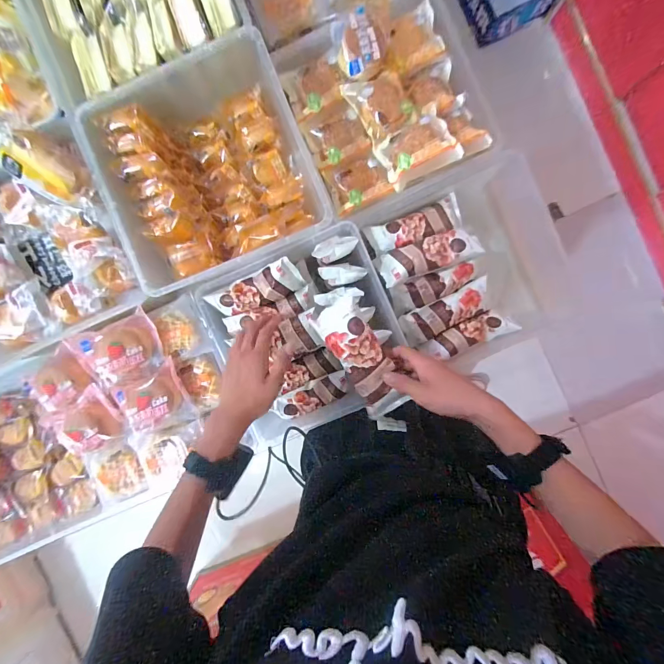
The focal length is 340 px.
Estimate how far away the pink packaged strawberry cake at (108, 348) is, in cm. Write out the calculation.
Edge pixels: (83, 367), (158, 334)
Actual size ≈ 13.1 cm
Size in pixels = √((158 − 83)² + (367 − 334)²) = 82 px
Depth = focal length × actual size / size in pixels = 340 × 13.1 / 82 = 54.3 cm
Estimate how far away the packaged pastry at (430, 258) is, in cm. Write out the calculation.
Edge pixels: (378, 272), (477, 237)
Actual size ≈ 16.8 cm
Size in pixels = √((477 − 378)² + (272 − 237)²) = 105 px
Depth = focal length × actual size / size in pixels = 340 × 16.8 / 105 = 54.4 cm
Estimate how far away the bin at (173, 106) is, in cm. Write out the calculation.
Edge pixels: (159, 67), (244, 266)
Actual size ≈ 33.7 cm
Size in pixels = √((244 − 159)² + (266 − 67)²) = 216 px
Depth = focal length × actual size / size in pixels = 340 × 33.7 / 216 = 53.0 cm
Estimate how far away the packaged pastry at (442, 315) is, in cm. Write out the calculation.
Edge pixels: (402, 330), (487, 288)
Actual size ≈ 16.1 cm
Size in pixels = √((487 − 402)² + (330 − 288)²) = 95 px
Depth = focal length × actual size / size in pixels = 340 × 16.1 / 95 = 57.6 cm
